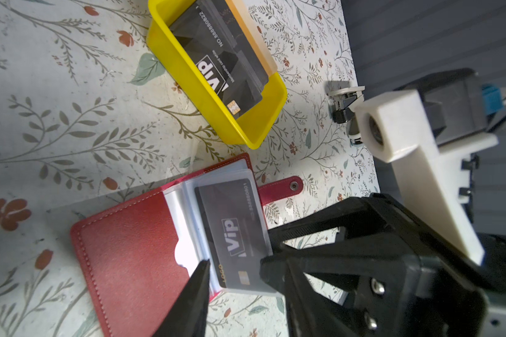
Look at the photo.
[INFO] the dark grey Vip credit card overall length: 8 cm
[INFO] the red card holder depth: 14 cm
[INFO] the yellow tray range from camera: 17 cm
